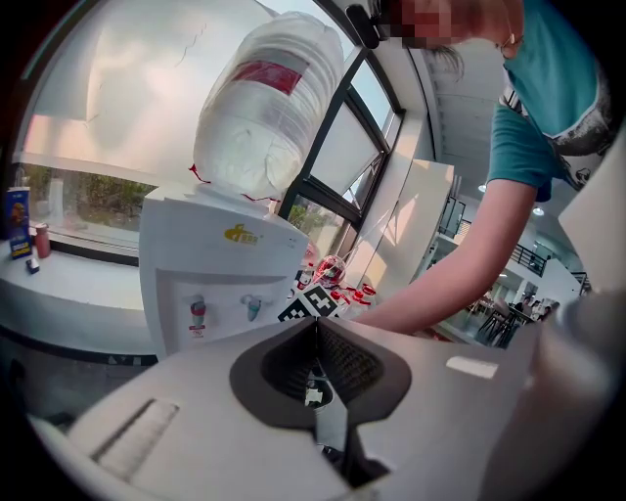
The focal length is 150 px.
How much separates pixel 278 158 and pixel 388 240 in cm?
131.3

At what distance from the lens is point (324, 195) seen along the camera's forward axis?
102.0 cm

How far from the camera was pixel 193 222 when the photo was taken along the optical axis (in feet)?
0.529

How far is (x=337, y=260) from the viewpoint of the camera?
1221 mm

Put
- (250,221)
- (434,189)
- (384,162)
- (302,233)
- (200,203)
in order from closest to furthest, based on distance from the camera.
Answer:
(200,203) < (250,221) < (302,233) < (434,189) < (384,162)

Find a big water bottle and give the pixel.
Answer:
[264, 107]

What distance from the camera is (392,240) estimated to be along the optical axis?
1279 millimetres

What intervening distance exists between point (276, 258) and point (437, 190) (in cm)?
147.7

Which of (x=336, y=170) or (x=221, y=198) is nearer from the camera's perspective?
(x=221, y=198)

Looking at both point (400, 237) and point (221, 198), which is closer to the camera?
point (221, 198)

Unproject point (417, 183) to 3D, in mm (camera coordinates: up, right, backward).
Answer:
(606, 957, -1158)

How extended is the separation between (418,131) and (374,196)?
910 mm

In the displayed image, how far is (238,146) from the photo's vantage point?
0.625 ft

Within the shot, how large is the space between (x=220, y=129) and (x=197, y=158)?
0.075 m

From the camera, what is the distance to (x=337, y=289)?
1280 millimetres

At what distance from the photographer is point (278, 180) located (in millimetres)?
271

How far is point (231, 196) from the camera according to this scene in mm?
239

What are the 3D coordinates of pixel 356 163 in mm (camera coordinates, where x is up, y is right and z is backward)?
(773, 379, -1220)
